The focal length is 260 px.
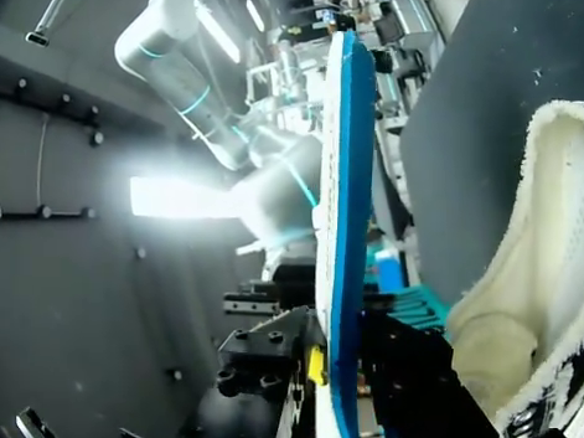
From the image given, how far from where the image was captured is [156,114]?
249.1 centimetres

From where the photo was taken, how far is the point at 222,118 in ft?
2.000

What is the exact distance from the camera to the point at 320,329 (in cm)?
9.6

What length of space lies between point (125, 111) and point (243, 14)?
363.4cm

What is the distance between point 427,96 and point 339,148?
0.358 metres

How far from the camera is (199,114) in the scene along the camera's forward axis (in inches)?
22.50

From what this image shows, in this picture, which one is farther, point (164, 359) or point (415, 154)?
point (164, 359)

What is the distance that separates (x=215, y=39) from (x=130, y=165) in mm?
2542

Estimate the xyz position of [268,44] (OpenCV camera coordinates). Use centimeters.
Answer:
(-62.2, -354.0, 449.6)

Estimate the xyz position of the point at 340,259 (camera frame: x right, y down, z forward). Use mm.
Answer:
(15, 13, 81)

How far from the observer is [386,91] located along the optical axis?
9.009ft

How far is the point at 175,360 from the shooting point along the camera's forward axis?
256.1 cm

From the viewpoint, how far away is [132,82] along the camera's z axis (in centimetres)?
208.3

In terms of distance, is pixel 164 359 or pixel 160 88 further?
pixel 164 359

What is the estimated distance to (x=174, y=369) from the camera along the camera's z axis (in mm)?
2500

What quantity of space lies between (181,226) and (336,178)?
3.334 m

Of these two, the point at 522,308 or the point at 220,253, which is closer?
the point at 522,308

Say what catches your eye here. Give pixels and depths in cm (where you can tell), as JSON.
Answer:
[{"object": "insole", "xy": [342, 222], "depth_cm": 8.0}, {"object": "shoe", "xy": [569, 283]}]
